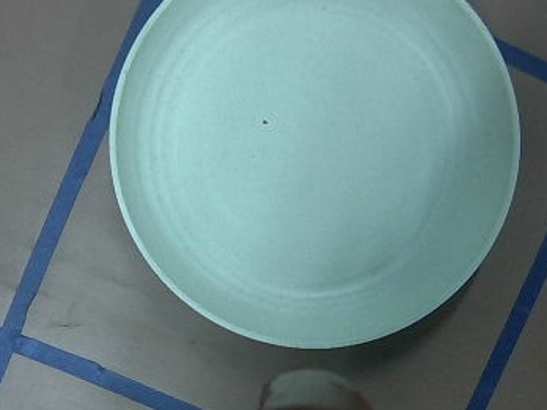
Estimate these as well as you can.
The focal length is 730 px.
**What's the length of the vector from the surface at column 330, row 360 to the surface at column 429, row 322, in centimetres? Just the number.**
5.6

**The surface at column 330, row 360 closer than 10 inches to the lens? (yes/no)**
no

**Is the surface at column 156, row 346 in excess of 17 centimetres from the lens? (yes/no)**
yes

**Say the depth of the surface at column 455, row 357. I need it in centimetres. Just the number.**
38.1

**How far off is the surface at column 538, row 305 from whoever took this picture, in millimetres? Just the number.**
384

